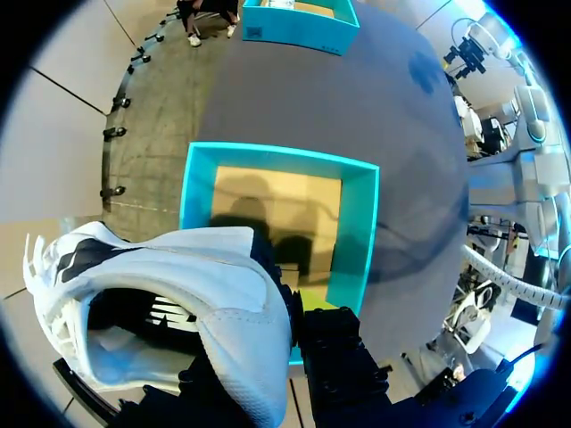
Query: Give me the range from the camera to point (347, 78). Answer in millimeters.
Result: Roughly 405 mm.
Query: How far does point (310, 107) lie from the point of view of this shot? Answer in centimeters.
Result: Maybe 39.7 cm.
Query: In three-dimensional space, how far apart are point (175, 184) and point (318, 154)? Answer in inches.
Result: Close to 44.4 in.
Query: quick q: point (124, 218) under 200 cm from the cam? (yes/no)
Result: yes
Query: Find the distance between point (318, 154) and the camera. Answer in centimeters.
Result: The camera is 26.4 cm from point (318, 154).
